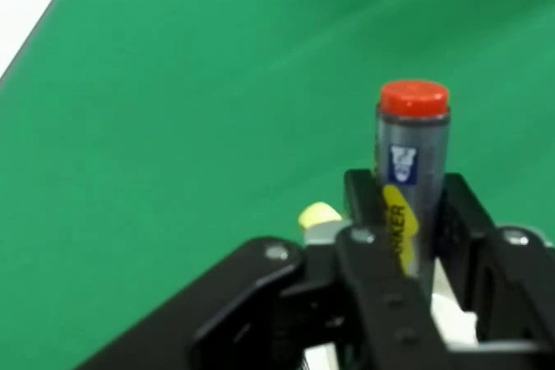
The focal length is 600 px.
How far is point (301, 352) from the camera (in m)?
0.124
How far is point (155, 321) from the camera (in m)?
0.100
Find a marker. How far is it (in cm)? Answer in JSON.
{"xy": [414, 100], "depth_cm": 14.9}
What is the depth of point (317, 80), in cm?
39.9
